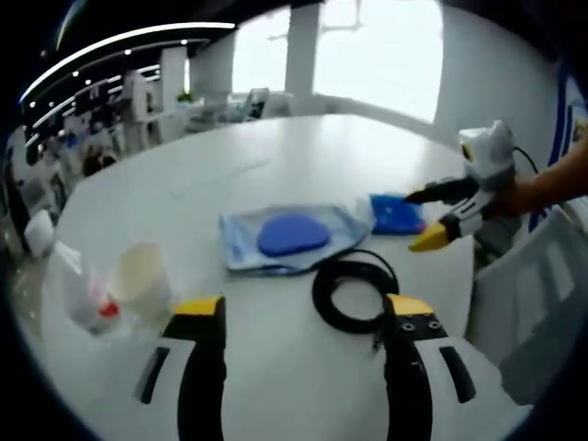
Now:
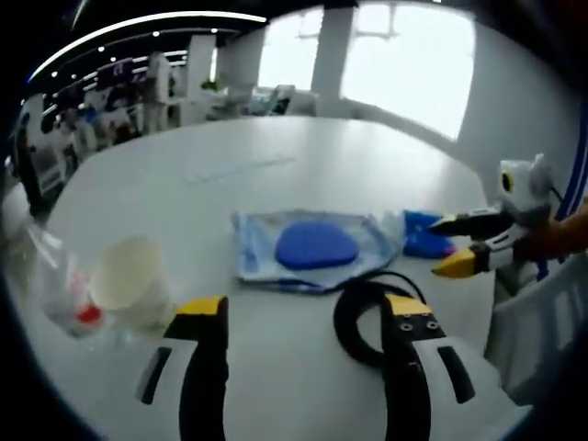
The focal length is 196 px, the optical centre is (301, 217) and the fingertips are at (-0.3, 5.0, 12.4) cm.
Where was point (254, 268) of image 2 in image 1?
[240, 258]
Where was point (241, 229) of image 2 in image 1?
[226, 228]
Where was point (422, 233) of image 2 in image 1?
[391, 214]
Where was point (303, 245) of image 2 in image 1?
[281, 236]
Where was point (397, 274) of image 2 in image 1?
[366, 251]
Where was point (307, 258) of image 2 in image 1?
[284, 246]
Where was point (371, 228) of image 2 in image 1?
[341, 214]
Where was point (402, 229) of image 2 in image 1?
[370, 211]
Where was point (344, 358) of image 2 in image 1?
[325, 330]
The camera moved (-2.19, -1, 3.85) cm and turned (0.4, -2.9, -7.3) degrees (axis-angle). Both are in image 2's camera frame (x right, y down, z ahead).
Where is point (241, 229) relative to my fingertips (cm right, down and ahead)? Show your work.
Same point in image 1: (226, 228)
Lens distortion: small
Corrected for the turn = (226, 228) rotated by (-0.4, 2.9, 7.3) degrees = (236, 220)
Shift in y = 220 - 229 = -9 px, too small to triangulate
Estimated depth: about 23.2 cm
Right of the camera: about -7.5 cm
Down from the camera: about 1.5 cm
From the fingertips = (right, down, depth) - fingertips = (-7.5, 1.5, 23.2) - (-0.3, 5.0, 12.4) = (-7.2, -3.5, 10.8) cm
Would closing now pinch that exact spot? no
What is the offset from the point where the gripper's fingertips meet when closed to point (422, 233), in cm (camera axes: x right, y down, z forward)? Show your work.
Same point in image 1: (391, 214)
Lens distortion: too large to triangulate
Estimated depth: about 28.2 cm
Right of the camera: about 20.1 cm
Down from the camera: about 2.8 cm
From the fingertips = (right, down, depth) - fingertips = (20.1, 2.8, 28.2) - (-0.3, 5.0, 12.4) = (20.4, -2.2, 15.8) cm
Would closing now pinch that exact spot? no
